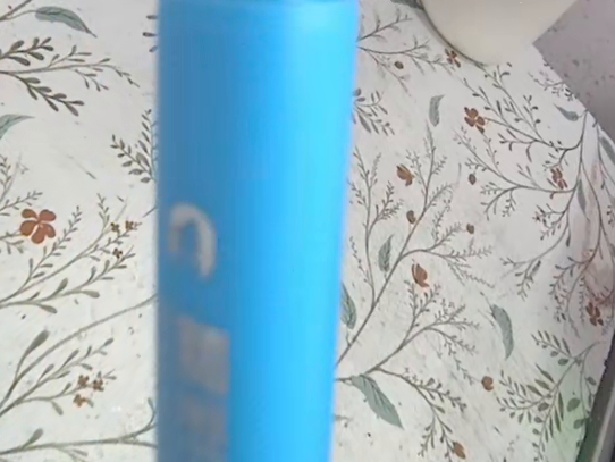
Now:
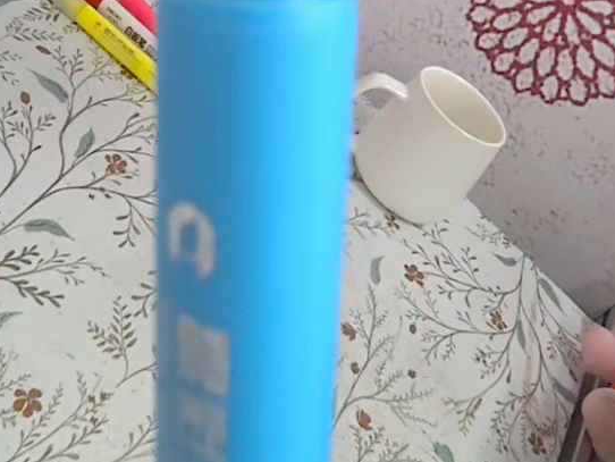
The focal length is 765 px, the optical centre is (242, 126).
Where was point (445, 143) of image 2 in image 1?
out of view
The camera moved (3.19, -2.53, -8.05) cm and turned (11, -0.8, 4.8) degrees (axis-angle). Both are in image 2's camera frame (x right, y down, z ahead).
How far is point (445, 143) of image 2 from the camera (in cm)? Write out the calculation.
Same point in image 1: out of view, so can't triangulate
Depth by eye ~ 55.8 cm
